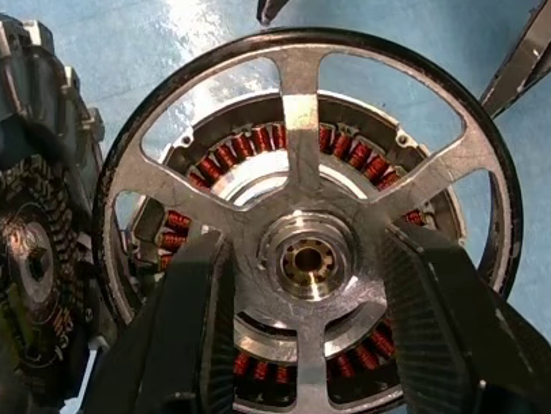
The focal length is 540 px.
> What's the range from the camera to the spot at pixel (519, 130) (millimetres)? Format: JSON
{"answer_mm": 187}
> What depth does the camera see the spot at pixel (79, 195) at (millimetres)? Format: JSON
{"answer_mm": 121}
> Calculate the distance from the spot at pixel (519, 130) to the spot at pixel (202, 130). In millimetres, please. Format: JSON
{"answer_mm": 114}
> How do the spot at pixel (221, 179) and the spot at pixel (158, 32) compare, which is closer to the camera? Format: JSON
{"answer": "spot at pixel (221, 179)"}
> How far is the spot at pixel (202, 130) from where the picture was taken (millimetres)? Format: JSON
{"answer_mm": 141}
